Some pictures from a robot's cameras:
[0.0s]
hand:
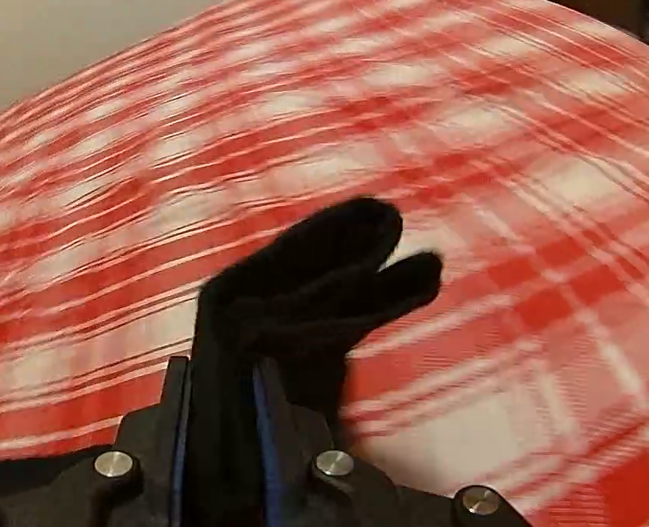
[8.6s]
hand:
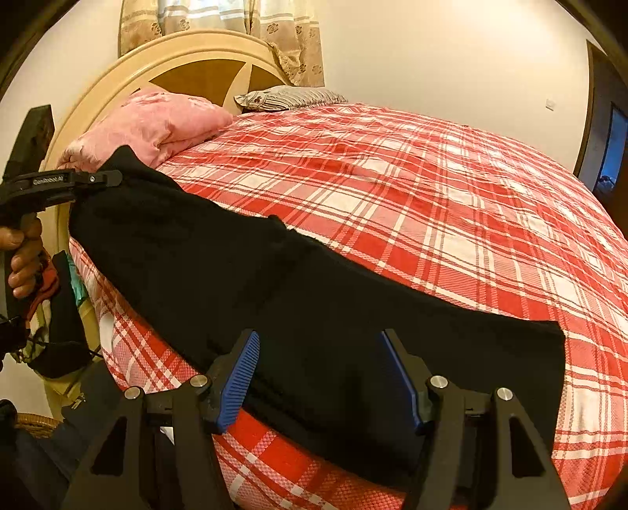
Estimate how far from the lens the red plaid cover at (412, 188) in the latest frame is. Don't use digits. thirteen inches
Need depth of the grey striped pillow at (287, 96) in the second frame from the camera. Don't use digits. thirty-eight inches
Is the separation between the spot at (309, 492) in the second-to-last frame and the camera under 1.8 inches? no
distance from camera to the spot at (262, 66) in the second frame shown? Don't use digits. thirty-nine inches
